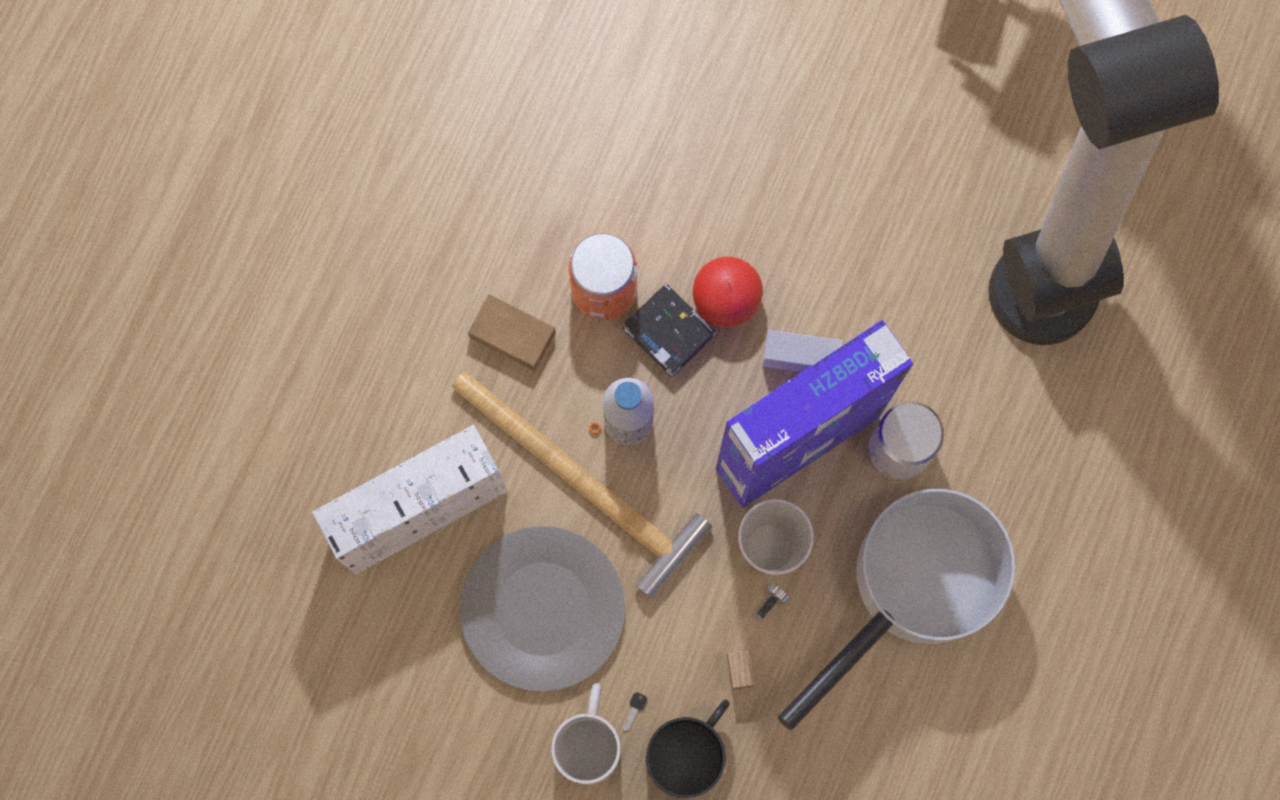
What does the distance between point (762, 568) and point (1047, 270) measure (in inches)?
18.61

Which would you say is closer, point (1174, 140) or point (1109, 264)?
point (1109, 264)

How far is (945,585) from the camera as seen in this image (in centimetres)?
240.0

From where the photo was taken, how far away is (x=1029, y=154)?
2503mm

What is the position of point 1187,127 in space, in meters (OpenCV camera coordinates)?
(0.665, -0.331, 2.510)

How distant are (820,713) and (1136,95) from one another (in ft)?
2.795

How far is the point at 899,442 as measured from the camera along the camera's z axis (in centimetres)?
232.4

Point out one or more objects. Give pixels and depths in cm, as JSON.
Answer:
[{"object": "hammer", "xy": [593, 489], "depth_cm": 239.9}, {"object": "cup", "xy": [775, 536], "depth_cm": 241.0}]

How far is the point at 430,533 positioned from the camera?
7.912 feet

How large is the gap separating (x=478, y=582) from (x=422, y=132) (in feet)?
1.815

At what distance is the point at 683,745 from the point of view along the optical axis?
2.365 meters

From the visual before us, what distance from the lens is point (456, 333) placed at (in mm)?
2460

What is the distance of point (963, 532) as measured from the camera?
2.411 metres

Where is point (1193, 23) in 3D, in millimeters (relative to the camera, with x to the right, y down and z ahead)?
(502, -342, 1876)

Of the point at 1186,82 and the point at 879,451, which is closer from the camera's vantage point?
the point at 1186,82

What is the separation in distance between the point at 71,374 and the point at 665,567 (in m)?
0.741

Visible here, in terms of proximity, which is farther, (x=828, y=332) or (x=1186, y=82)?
(x=828, y=332)

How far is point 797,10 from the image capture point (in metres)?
2.538
